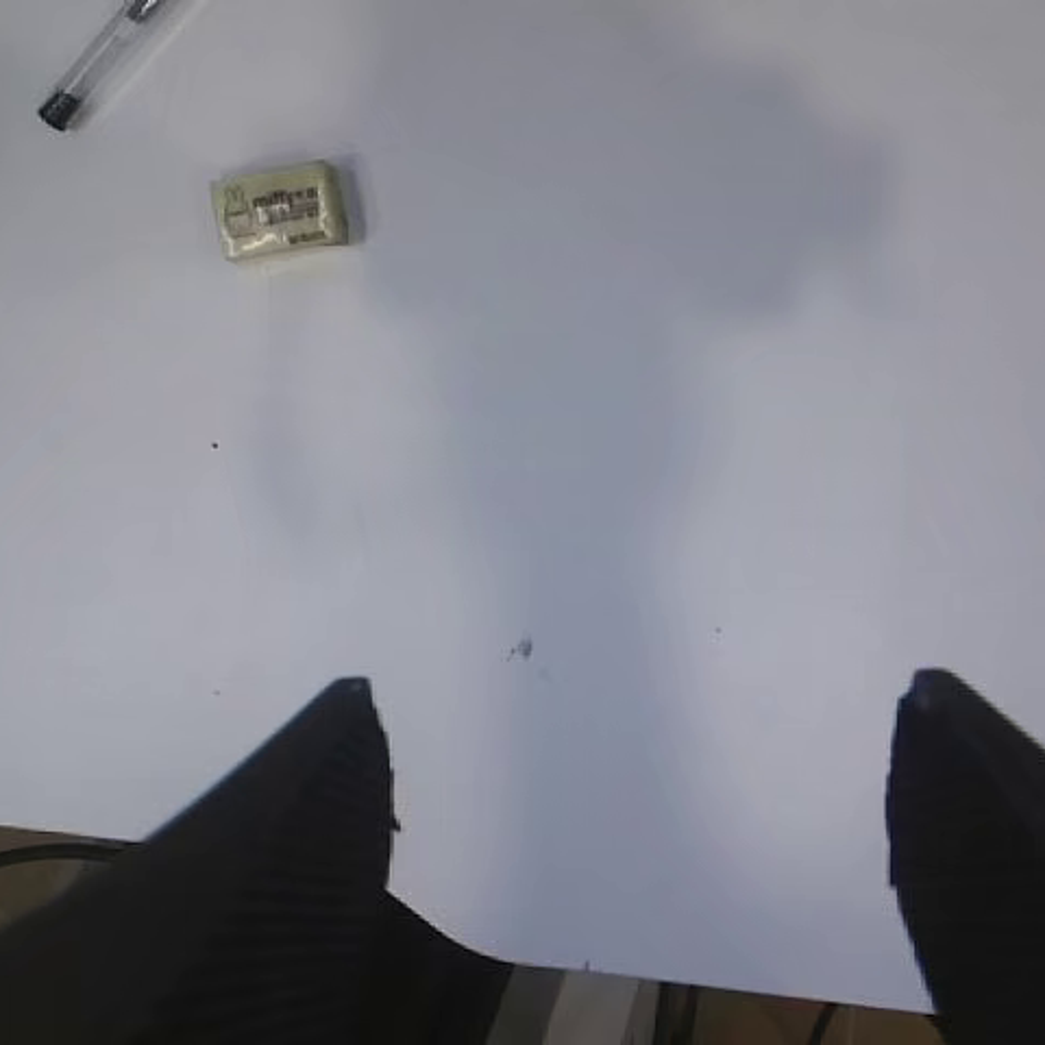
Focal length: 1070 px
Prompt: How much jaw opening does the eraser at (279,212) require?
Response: 2.3cm.

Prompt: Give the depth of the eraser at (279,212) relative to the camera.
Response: 28.9cm.

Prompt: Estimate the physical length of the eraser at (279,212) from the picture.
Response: 3.5cm.

